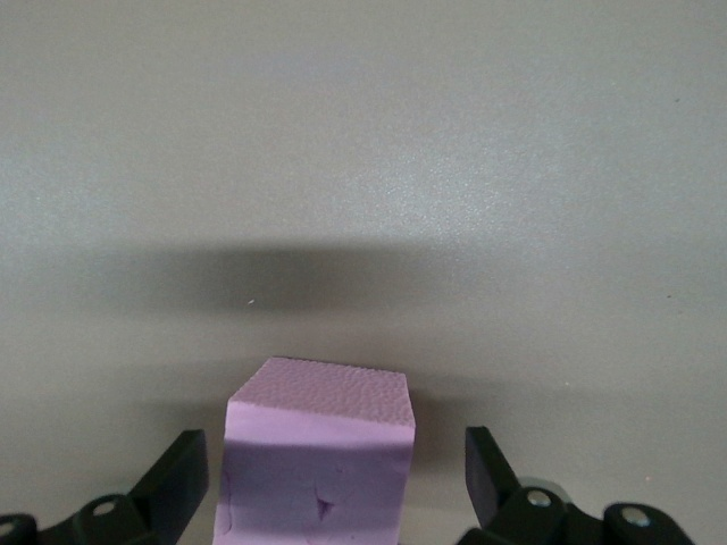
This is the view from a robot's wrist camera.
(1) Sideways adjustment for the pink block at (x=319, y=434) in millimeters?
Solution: left by 4
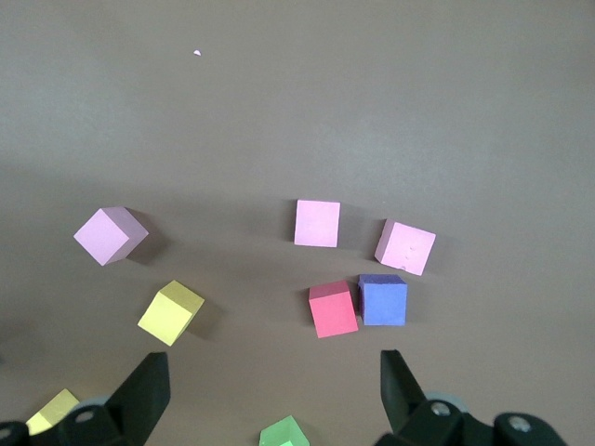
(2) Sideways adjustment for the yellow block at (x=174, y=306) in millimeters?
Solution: left by 167
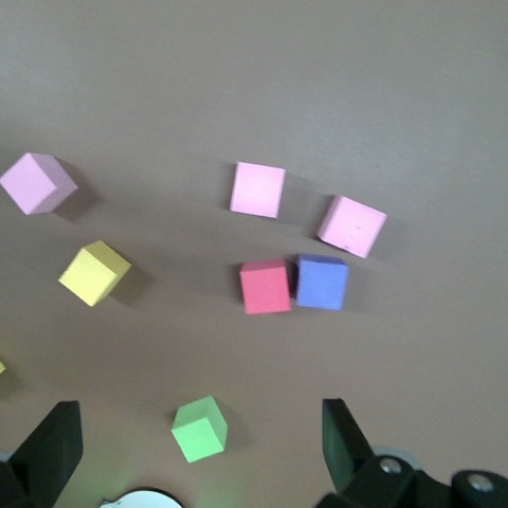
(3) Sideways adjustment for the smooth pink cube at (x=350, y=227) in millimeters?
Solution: right by 167
